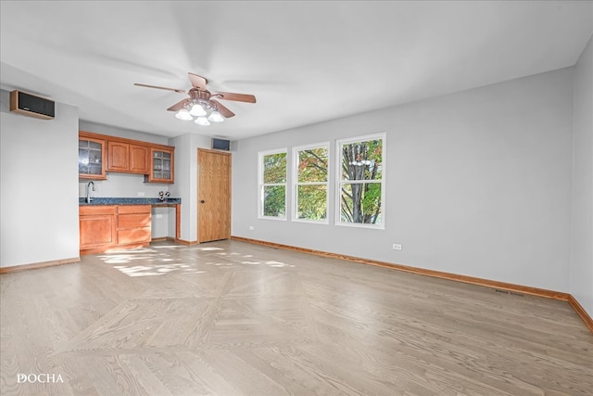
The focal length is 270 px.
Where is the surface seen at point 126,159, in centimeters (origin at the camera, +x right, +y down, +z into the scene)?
(-376, -86, 595)

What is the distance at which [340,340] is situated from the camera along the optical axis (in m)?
2.15

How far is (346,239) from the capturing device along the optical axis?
4.96 meters

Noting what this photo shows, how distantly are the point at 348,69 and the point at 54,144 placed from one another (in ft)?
15.3

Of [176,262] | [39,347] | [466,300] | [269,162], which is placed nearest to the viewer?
[39,347]

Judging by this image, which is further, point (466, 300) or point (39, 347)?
point (466, 300)

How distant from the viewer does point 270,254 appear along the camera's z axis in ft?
17.4

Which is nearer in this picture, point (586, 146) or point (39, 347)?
point (39, 347)

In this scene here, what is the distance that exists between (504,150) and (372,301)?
258cm

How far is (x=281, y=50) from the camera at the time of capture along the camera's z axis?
2787 millimetres

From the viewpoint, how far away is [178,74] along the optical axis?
10.7 ft

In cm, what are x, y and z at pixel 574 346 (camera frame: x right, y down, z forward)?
(218, 116, 211)

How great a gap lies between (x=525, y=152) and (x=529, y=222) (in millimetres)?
855

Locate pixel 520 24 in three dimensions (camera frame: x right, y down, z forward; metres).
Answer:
(1.96, -1.52, 2.35)

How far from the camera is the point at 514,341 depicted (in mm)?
2174

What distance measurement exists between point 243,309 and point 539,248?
3526 mm

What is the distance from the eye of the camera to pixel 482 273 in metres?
3.58

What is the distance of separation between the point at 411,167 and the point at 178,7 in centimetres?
361

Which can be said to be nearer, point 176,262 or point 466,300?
point 466,300

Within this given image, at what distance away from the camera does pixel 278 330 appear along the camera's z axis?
2.31 m

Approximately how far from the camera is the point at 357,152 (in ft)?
16.3

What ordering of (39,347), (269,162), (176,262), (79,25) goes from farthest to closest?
(269,162)
(176,262)
(79,25)
(39,347)

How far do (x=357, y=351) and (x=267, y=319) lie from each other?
0.89m
